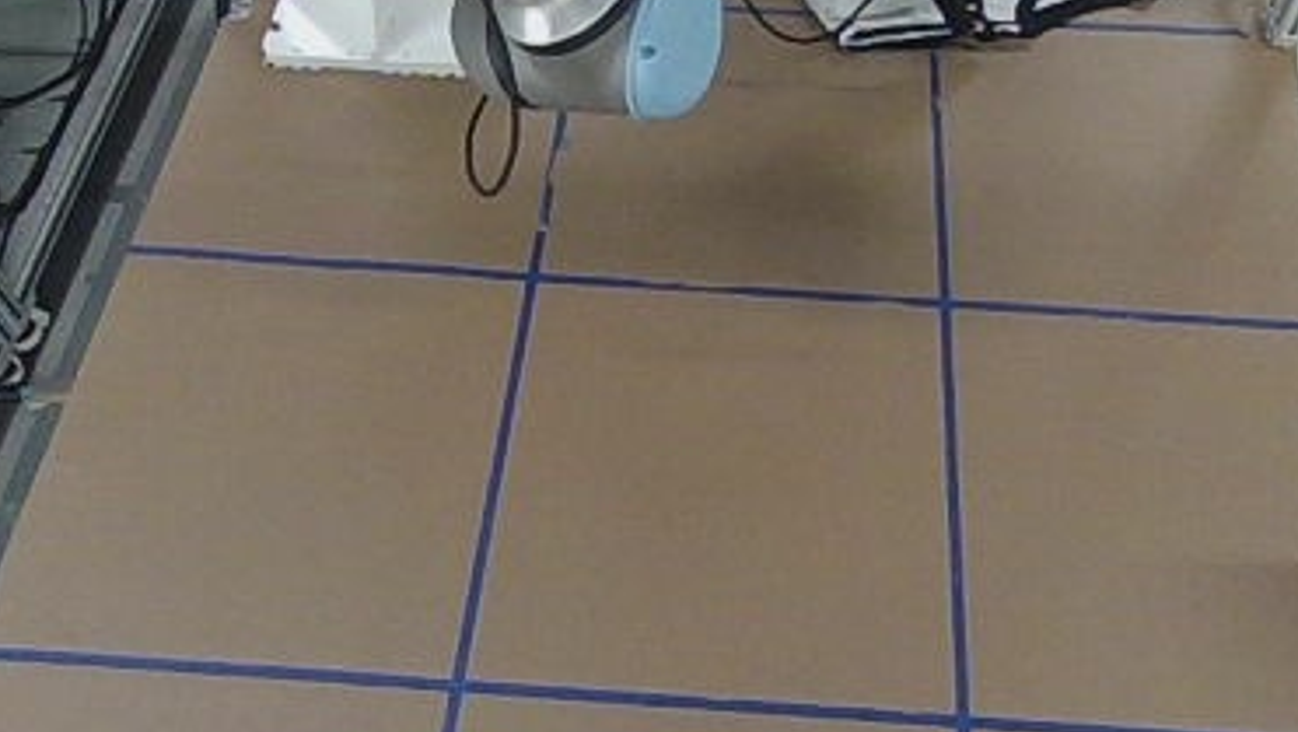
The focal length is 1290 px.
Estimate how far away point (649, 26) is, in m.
0.864
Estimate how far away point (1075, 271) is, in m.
1.262
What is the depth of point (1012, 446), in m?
1.150
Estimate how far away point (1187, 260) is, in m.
1.270
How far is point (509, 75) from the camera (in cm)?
94.2
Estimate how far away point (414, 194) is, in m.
1.312
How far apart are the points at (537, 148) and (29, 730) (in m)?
0.699
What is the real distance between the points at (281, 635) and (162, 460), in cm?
20.9
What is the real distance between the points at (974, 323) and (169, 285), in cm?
77.2
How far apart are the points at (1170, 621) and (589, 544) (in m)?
0.483
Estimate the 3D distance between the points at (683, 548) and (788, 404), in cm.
17.0
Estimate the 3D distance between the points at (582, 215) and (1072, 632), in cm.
60.6
